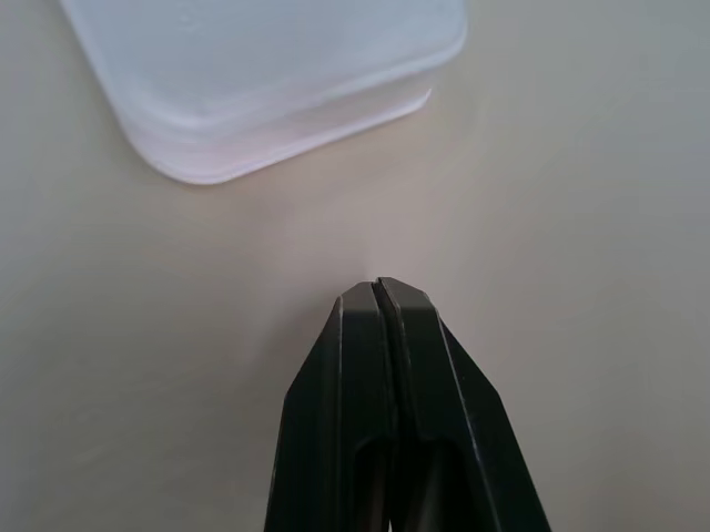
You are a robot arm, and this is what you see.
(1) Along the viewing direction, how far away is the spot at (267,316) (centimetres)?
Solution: 10.1 cm
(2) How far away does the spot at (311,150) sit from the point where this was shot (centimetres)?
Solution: 11.6 cm
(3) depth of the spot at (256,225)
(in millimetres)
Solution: 108 mm
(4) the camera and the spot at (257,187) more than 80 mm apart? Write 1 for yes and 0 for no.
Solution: 1
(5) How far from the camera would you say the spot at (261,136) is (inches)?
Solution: 4.1 in
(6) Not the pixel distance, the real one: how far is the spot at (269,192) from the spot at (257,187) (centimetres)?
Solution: 0.3 cm
